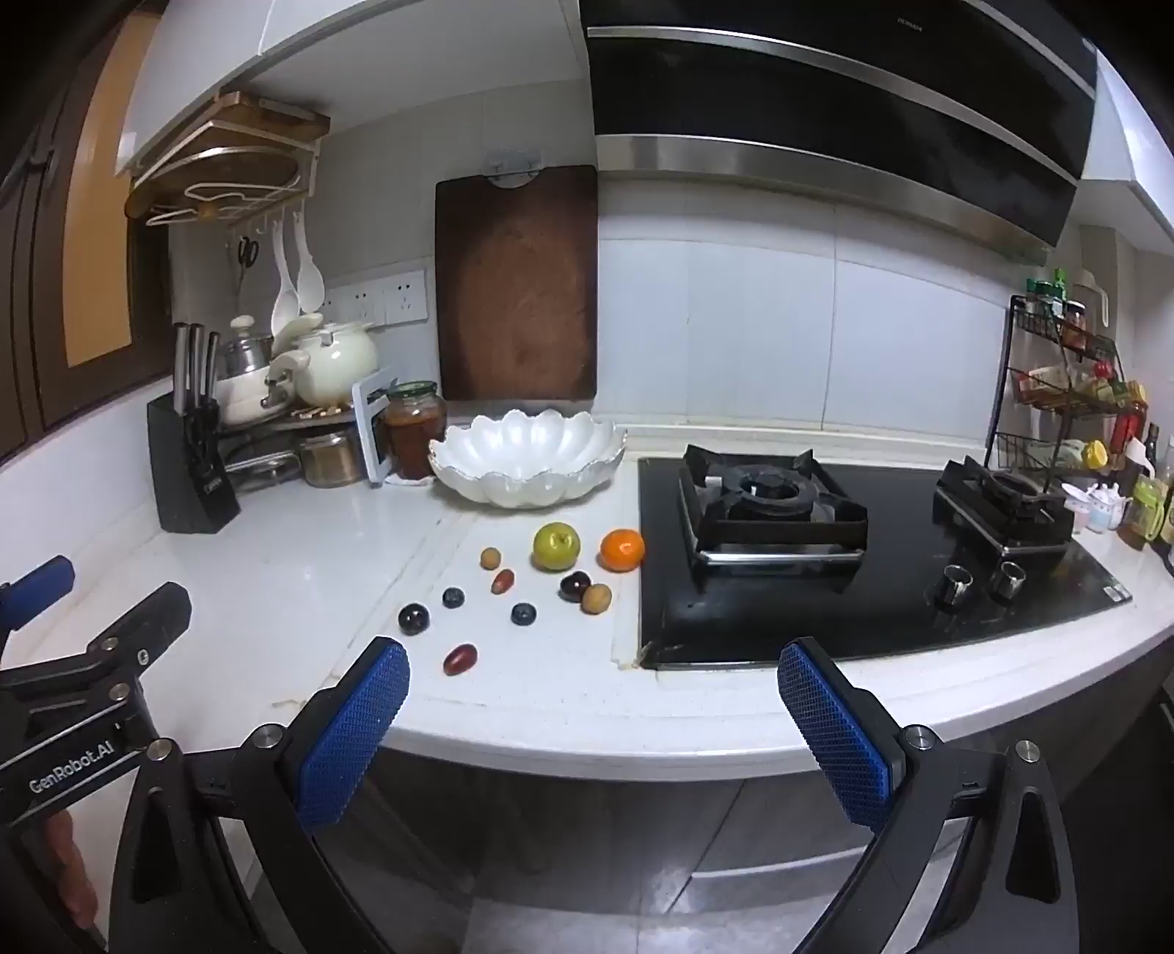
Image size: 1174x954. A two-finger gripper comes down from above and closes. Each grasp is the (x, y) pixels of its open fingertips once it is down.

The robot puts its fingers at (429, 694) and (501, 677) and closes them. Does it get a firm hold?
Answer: No

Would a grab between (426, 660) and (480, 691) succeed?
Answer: No

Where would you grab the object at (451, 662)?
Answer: [[426, 670], [495, 655]]

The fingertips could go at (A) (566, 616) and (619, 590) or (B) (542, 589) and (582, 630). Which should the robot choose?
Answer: A

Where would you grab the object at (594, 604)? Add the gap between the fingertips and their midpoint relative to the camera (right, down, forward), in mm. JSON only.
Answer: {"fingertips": [[544, 593], [628, 602]], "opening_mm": 79, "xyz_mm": [-7, 86, 412]}

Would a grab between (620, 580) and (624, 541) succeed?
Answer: Yes

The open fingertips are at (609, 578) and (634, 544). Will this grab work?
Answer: Yes

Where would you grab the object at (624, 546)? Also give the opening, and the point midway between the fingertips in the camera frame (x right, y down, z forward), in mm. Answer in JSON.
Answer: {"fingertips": [[591, 551], [657, 558]], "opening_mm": 70, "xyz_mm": [32, 52, 470]}

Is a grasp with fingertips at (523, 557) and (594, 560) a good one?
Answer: Yes

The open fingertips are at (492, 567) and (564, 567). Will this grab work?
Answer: No

